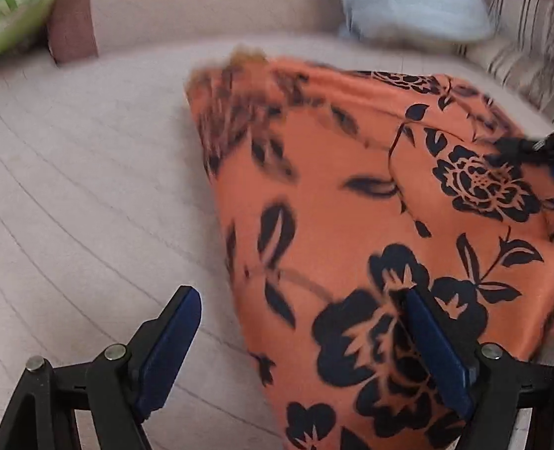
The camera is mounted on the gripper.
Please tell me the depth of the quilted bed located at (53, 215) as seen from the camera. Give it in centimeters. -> 18.3 centimeters.
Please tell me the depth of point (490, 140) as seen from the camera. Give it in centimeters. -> 19.0 centimeters.
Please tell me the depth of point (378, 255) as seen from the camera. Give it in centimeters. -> 12.1 centimeters.
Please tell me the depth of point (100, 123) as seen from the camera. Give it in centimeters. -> 25.1 centimeters.
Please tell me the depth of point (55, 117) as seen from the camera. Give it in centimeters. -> 25.7 centimeters.
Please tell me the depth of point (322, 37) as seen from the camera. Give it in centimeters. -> 44.4 centimeters.
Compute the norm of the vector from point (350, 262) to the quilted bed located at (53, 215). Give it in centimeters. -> 20.8 centimeters.
